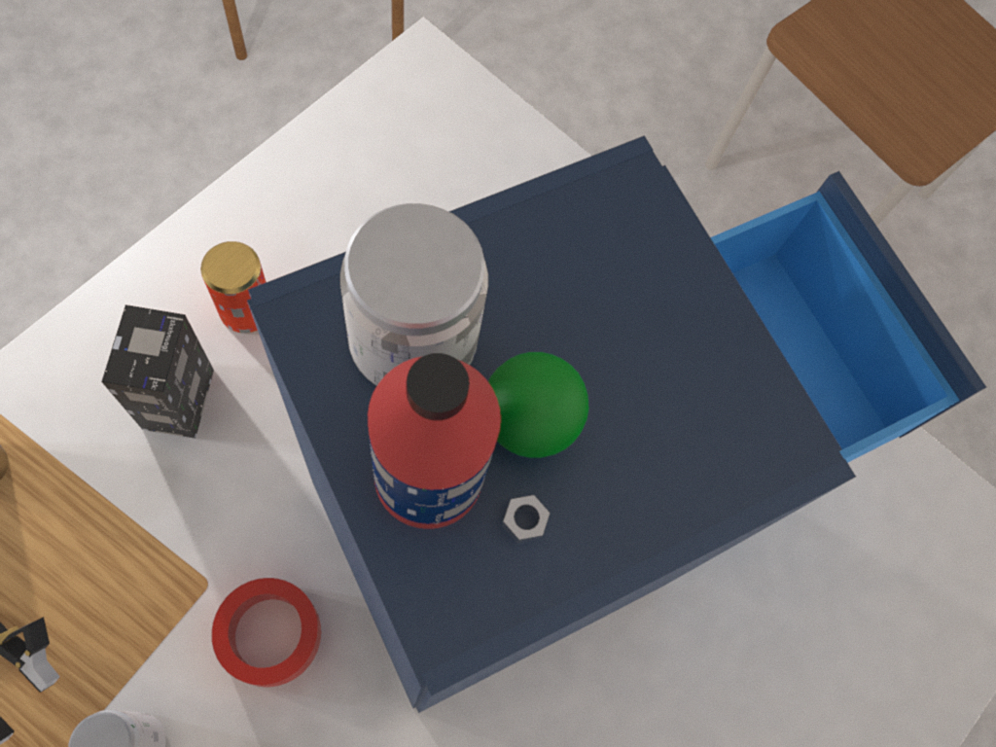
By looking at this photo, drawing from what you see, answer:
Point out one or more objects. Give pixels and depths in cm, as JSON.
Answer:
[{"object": "box", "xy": [159, 371], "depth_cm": 98.5}, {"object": "nut", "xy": [532, 507], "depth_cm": 60.8}]

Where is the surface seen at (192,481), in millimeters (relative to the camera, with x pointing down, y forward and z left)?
(125, 1115, 354)

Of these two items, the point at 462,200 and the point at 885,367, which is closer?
the point at 885,367

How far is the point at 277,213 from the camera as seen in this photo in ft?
4.088

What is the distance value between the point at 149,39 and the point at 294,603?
69.99 inches

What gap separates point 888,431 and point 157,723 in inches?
30.94

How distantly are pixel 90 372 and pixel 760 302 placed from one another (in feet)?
2.565

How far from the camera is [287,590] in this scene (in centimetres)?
103.6

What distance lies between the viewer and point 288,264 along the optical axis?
122.3cm

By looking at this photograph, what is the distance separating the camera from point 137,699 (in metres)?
1.029

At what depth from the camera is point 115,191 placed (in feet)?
7.134

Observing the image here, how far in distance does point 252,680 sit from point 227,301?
16.31 inches

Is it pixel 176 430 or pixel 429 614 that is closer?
pixel 429 614

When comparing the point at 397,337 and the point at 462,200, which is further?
the point at 462,200

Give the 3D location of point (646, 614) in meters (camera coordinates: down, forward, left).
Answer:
(0.277, 1.110, -0.171)

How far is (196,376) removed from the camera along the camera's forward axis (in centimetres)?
109.4

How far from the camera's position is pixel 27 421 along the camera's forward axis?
112.2cm

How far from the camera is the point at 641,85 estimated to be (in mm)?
2410
